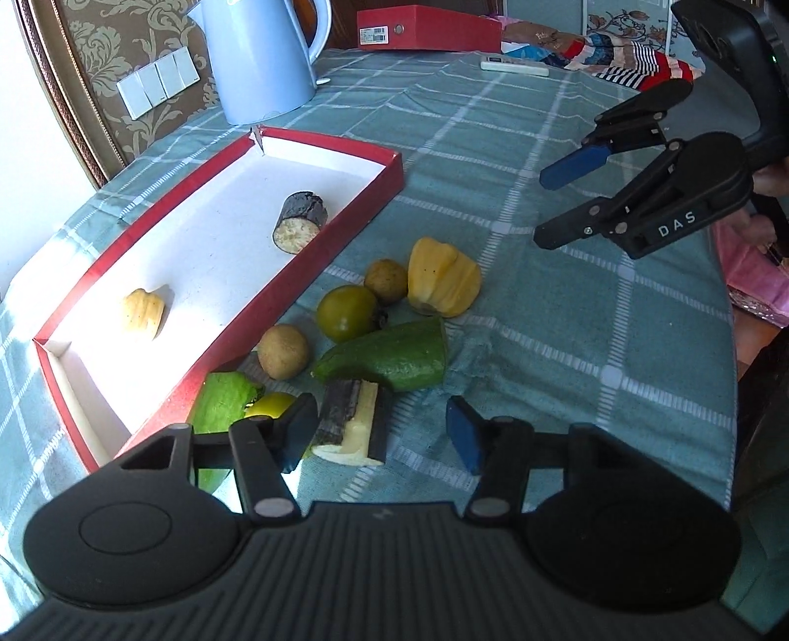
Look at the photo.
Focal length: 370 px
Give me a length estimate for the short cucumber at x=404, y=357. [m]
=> 0.067 m
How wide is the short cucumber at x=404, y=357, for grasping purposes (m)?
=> 0.028 m
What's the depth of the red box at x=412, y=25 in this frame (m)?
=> 0.527 m
